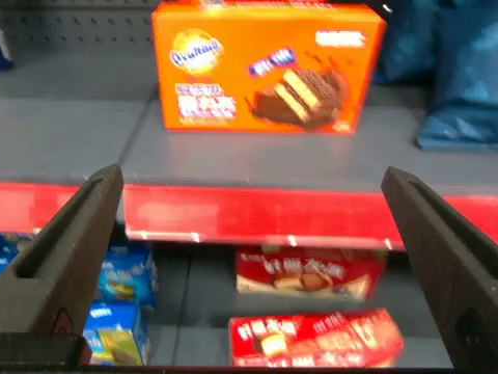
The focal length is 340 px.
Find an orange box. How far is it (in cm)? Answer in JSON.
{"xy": [266, 62], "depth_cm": 29.1}
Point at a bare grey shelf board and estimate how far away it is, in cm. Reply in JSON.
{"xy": [311, 161], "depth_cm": 29.5}
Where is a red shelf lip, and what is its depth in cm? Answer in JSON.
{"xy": [288, 217], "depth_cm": 27.2}
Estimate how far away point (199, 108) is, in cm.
31.2
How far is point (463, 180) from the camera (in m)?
0.274
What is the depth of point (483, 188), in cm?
26.6
